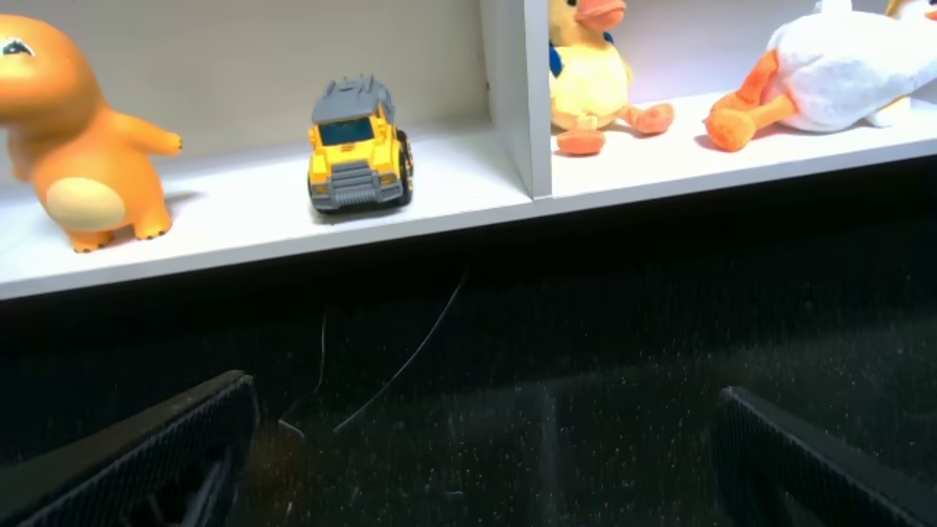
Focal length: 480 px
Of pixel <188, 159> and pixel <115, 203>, pixel <188, 159> is lower.
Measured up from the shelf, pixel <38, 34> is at 13cm.
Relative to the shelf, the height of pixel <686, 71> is 2cm.
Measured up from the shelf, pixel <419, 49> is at 6cm.
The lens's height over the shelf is 15cm.
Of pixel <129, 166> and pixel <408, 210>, pixel <129, 166> is higher.
